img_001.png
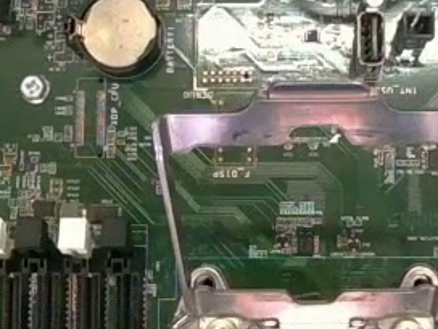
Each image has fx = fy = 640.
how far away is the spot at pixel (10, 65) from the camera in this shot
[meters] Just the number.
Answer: 0.180
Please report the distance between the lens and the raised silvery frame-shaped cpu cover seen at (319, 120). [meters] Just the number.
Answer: 0.167
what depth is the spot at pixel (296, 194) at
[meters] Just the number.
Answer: 0.166
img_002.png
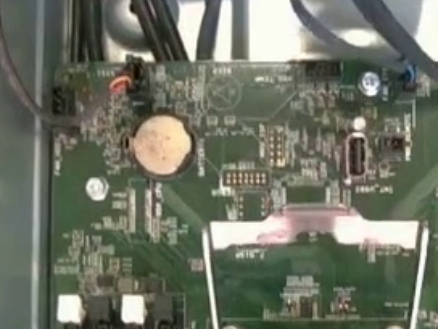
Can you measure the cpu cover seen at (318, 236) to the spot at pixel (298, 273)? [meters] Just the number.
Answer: 0.014
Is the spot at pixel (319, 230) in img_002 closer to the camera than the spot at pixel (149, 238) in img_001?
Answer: No
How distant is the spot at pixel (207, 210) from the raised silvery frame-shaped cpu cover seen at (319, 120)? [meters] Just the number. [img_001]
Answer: 0.038
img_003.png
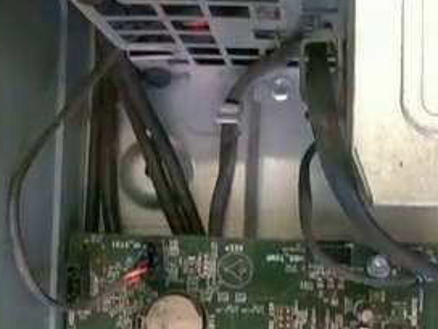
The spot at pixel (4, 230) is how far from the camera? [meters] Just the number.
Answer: 0.190
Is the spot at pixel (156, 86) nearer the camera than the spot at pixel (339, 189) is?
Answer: No
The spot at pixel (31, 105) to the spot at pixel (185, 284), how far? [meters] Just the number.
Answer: 0.079
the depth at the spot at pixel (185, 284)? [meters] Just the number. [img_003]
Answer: 0.226
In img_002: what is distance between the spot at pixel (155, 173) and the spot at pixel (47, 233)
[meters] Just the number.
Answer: 0.044
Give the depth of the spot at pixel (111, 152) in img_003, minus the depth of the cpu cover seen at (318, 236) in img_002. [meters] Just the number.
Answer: 0.036
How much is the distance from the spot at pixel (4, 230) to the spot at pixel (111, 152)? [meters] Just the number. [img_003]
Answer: 0.068
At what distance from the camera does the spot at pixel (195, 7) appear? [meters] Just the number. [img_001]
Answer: 0.177
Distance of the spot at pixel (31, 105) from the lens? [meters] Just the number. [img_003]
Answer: 0.209
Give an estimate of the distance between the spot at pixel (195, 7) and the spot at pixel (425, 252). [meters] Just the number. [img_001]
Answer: 0.089
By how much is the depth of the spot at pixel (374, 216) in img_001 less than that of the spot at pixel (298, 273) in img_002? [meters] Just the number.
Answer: 0.051
